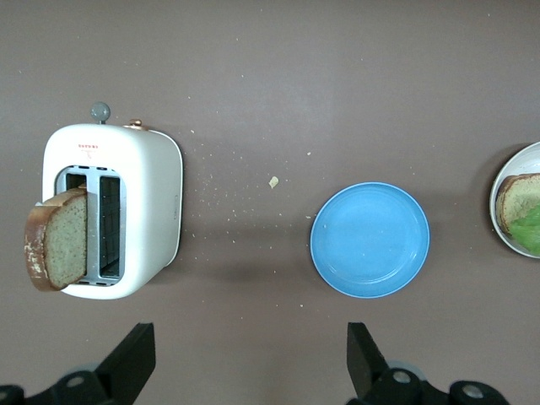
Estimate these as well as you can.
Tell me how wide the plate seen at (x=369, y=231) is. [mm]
around 197 millimetres
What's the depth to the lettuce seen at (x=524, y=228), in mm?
around 534 millimetres
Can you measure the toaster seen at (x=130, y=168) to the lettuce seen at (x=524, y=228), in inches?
around 24.0 inches
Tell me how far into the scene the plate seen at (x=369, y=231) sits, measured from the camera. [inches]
around 22.0 inches
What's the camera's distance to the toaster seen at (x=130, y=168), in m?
around 0.391 metres
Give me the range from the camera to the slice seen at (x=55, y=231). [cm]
around 34.7 centimetres
